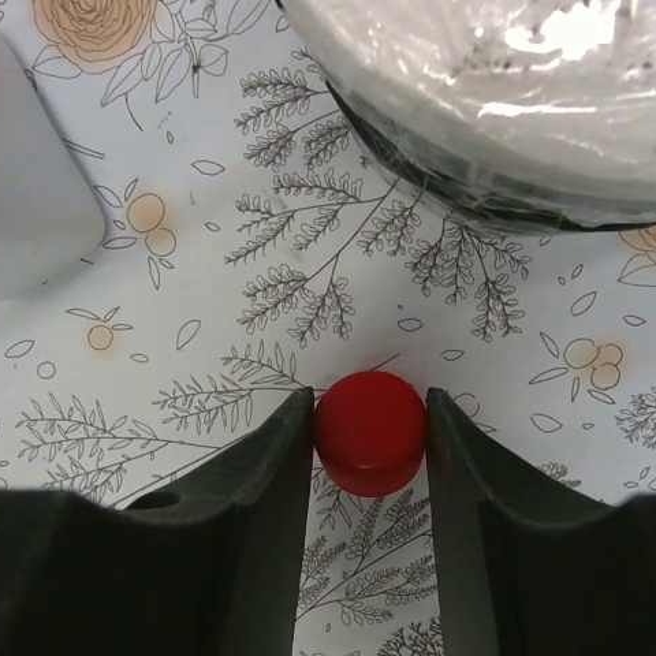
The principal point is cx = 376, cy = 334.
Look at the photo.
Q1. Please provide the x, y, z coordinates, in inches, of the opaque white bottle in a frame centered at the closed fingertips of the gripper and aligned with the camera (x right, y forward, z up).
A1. (-3.3, -0.9, 1.9)

